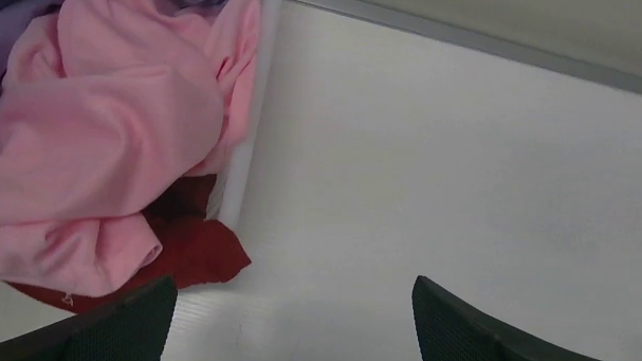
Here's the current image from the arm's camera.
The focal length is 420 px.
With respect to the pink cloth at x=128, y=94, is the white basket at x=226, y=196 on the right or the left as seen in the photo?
right

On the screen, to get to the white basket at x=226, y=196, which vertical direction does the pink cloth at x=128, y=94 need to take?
down

